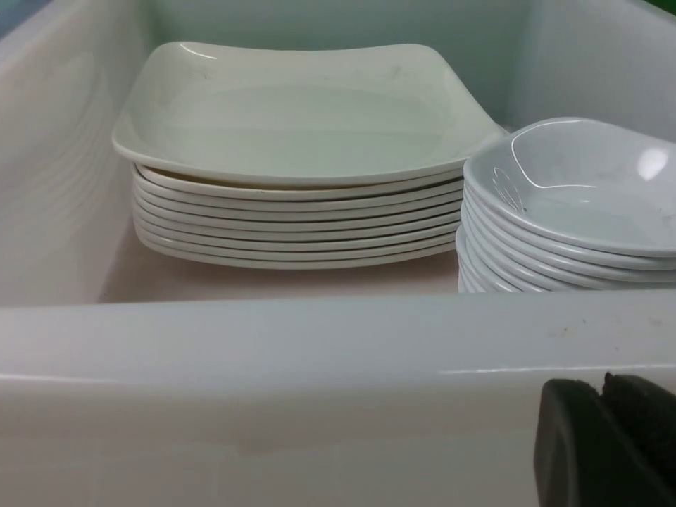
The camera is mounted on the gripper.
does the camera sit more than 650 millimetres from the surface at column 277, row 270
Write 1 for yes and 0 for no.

0

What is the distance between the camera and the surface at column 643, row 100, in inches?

~15.7 inches

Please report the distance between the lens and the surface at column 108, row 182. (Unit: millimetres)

~418 millimetres

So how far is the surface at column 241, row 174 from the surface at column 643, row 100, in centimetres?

~25.6 centimetres

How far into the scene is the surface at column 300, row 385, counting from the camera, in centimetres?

~12.6 centimetres

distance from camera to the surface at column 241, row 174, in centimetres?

~34.1 centimetres

